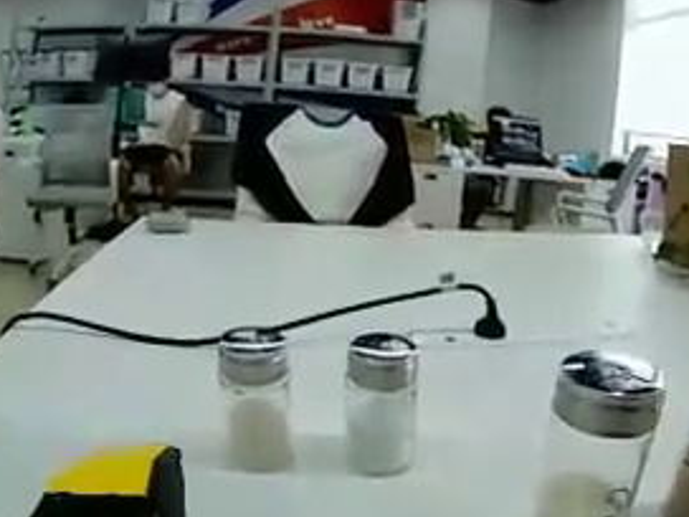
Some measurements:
Find out if point 155,406 is farther than 200mm from the camera
1. Yes 2. No
1

Check which of point 355,153 and point 79,345 is farther from the camera.
1. point 79,345 2. point 355,153
2

What's the front-to-back distance from point 338,497 to point 315,363, relative to the camera?
1. 183mm 2. 110mm
1

How far is point 320,231 away from point 338,497?
1. 1538mm 2. 791mm 3. 2991mm 4. 5817mm
2

Depth-wise, point 320,231 or point 64,191: which comes first?
1. point 320,231 2. point 64,191
1

Please estimate how far point 315,363 lies from point 79,345.
1. 406mm 2. 240mm 3. 142mm
2

